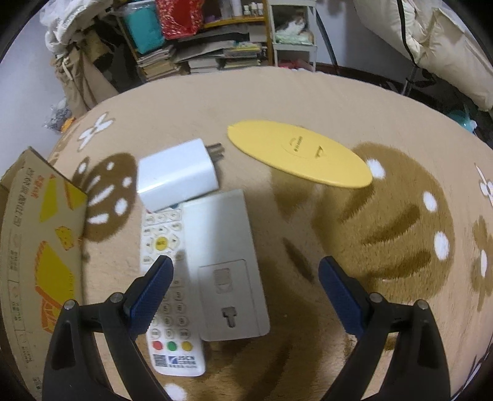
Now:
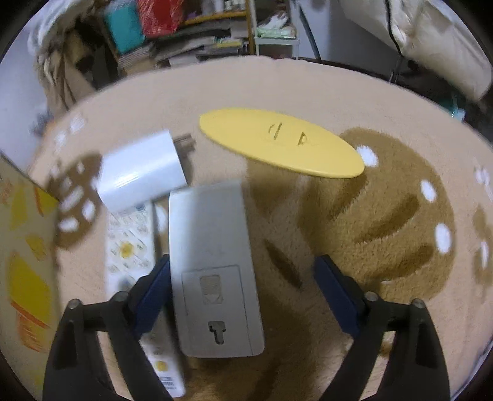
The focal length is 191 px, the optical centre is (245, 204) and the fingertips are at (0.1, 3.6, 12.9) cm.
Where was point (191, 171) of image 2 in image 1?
[221, 177]
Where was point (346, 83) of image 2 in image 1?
[360, 97]
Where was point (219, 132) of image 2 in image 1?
[246, 142]
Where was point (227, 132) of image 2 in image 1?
[253, 143]
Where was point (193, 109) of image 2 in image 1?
[221, 118]
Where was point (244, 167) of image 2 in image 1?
[268, 175]
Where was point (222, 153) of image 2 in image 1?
[249, 161]
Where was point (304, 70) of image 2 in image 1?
[322, 83]
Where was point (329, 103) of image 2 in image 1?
[344, 118]
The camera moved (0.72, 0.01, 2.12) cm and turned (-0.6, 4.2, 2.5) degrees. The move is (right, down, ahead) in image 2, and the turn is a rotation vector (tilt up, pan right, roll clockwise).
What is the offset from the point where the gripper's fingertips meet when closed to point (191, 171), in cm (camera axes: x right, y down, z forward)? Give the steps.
Match in image 1: (221, 177)
Lens distortion: too large to triangulate
Depth ≈ 13.9 cm
Right of the camera ≈ -4.1 cm
Down from the camera ≈ -2.5 cm
From the fingertips = (right, down, depth) - fingertips = (-4.1, -2.5, 13.9) - (0.1, 3.6, 12.9) = (-4.2, -6.1, 1.0) cm
Between the fingers? no
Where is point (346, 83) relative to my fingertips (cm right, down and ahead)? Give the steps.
Match in image 1: (360, 97)
Lens distortion: too large to triangulate
Depth ≈ 18.4 cm
Right of the camera ≈ 13.1 cm
Down from the camera ≈ -15.7 cm
From the fingertips = (right, down, depth) - fingertips = (13.1, -15.7, 18.4) - (0.1, 3.6, 12.9) = (13.0, -19.3, 5.5) cm
Between the fingers? no
